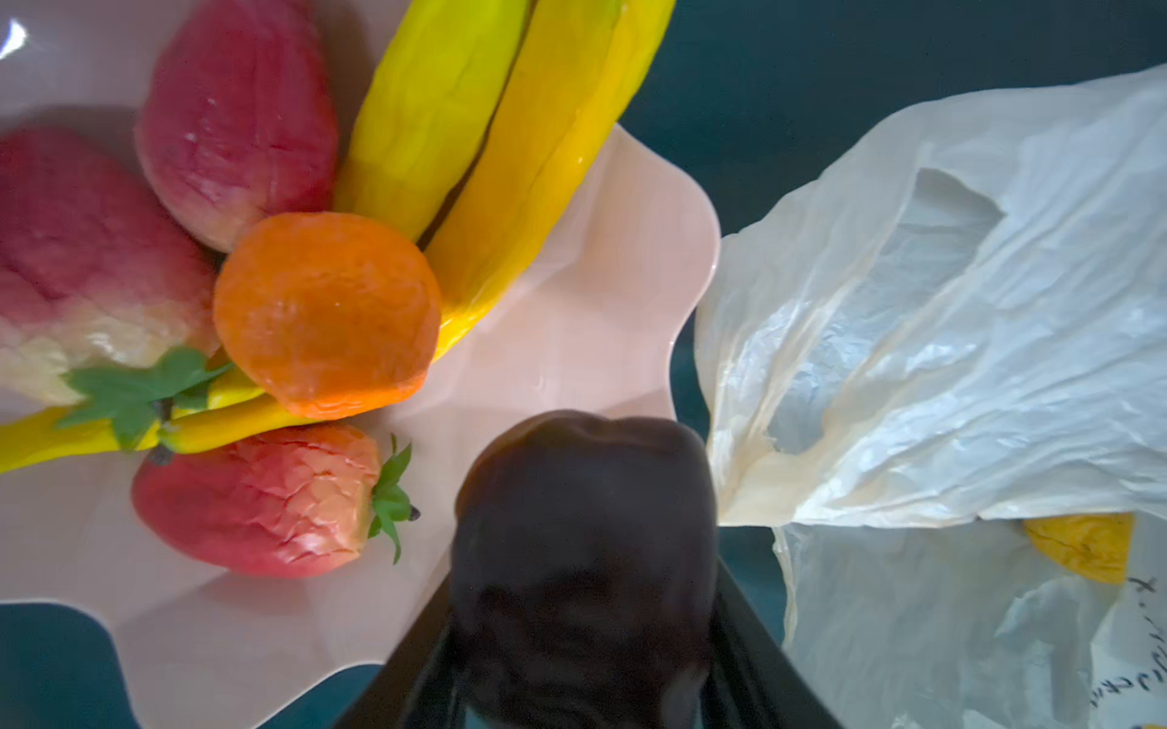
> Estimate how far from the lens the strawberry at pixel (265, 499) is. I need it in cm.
Roughly 13.1 centimetres.
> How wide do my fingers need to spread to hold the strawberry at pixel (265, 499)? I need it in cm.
Roughly 4.4 centimetres.
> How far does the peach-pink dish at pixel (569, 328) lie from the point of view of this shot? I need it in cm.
Roughly 17.7 centimetres.
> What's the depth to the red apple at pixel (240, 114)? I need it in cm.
Roughly 10.2 centimetres.
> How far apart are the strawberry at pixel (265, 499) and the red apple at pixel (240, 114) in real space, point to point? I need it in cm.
Roughly 10.5 centimetres.
